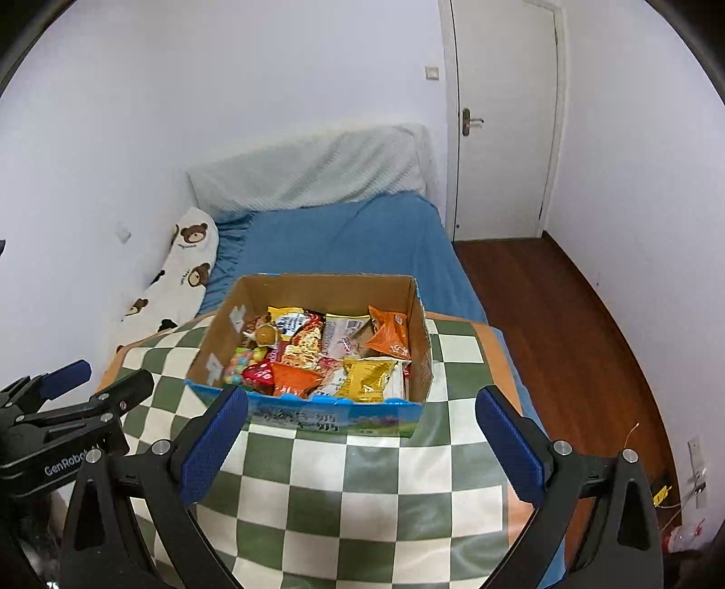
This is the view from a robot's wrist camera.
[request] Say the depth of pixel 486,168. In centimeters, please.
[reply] 161.2 cm.
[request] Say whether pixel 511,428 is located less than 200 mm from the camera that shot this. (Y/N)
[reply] Y.
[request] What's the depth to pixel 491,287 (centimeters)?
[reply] 166.5 cm.
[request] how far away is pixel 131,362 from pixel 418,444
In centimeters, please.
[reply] 63.0 cm.
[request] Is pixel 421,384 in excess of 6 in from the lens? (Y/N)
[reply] Y.
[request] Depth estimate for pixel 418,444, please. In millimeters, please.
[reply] 377 mm.
